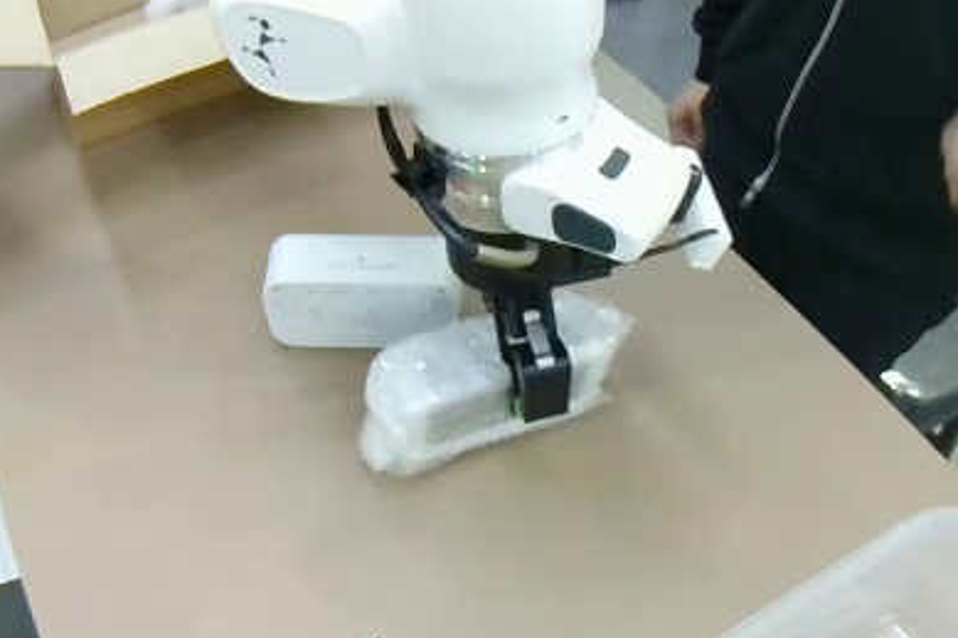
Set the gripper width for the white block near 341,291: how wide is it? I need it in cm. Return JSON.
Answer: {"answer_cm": 7.7}
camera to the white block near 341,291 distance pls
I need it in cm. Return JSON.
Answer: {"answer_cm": 57.7}
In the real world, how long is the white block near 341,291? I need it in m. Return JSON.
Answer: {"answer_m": 0.133}
